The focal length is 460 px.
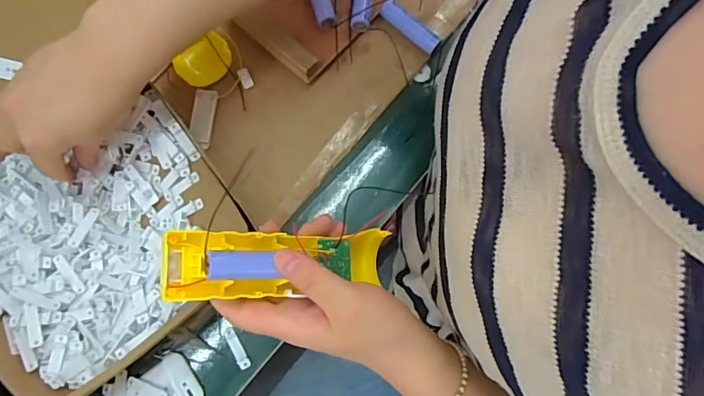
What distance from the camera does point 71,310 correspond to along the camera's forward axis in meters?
0.366

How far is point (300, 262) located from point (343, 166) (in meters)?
0.173

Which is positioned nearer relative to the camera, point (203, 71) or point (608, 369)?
point (608, 369)

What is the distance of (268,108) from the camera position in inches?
17.52

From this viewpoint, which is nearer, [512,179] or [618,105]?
[618,105]

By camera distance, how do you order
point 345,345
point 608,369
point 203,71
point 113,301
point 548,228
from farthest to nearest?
point 203,71 > point 113,301 > point 345,345 > point 548,228 > point 608,369

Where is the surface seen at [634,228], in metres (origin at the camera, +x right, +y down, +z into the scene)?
(0.112, 0.012, 0.188)

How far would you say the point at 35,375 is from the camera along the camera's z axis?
346mm

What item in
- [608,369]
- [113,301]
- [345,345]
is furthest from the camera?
[113,301]

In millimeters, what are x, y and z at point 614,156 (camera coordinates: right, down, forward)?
(105, -17, 190)

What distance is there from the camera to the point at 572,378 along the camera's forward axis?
21.4 cm

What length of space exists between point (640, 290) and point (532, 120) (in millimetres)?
88

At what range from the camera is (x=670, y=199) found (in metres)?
0.174

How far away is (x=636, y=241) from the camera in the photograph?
18.7 cm

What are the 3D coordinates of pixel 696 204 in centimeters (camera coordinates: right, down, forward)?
(12.2, 0.2, 16.9)

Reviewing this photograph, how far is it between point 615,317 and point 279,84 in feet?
1.143

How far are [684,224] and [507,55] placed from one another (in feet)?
0.381

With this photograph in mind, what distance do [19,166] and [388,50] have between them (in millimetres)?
348

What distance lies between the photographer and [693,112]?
17.1 cm

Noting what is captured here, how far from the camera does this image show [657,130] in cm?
18.0

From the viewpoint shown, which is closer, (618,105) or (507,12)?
(618,105)

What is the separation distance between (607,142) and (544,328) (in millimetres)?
90

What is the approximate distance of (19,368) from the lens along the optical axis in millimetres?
345
